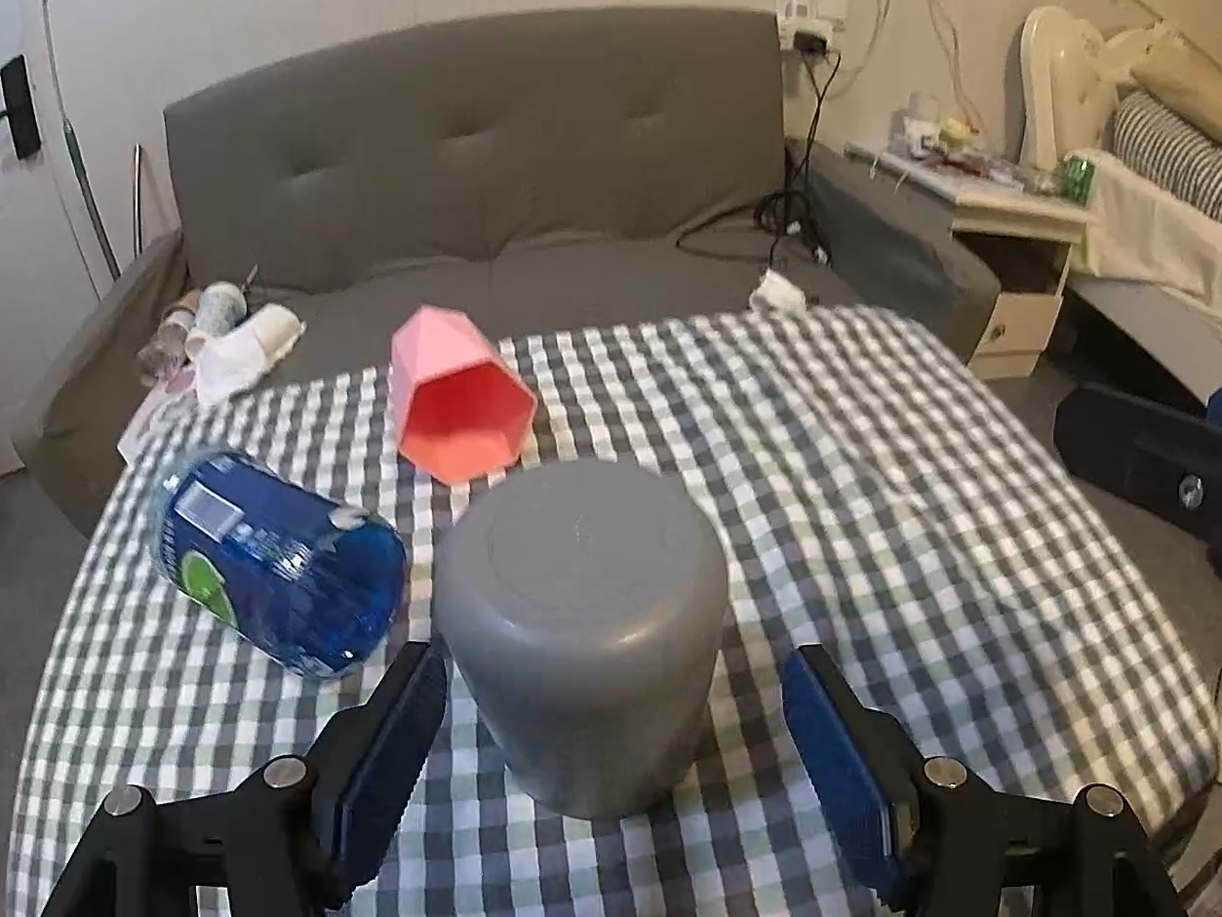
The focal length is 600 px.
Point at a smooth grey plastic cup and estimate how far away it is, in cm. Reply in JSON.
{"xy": [583, 577], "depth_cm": 12.3}
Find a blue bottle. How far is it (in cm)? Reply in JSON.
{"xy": [306, 577], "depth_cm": 17.7}
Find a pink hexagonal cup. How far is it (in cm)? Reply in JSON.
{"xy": [464, 414], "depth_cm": 29.3}
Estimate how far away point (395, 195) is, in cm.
89.7
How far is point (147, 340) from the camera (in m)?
0.773
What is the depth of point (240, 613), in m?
0.184
